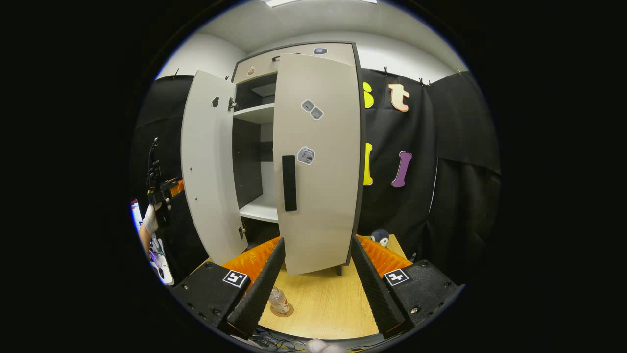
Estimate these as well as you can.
Taking the surface at (x=372, y=287) as the closer one, how much farther is the surface at (x=393, y=206), in inches? Answer in a sentence.
Behind the surface at (x=372, y=287), at a greater camera distance, sits the surface at (x=393, y=206), by 36.4 inches.
Distance, the surface at (x=393, y=206) to the surface at (x=400, y=110), in inches? Answer in a sentence.
In the real scene, the surface at (x=393, y=206) and the surface at (x=400, y=110) are separated by 32.1 inches, point to point.
the surface at (x=203, y=185) further than 30 inches from cam
Reply YES or NO.
NO
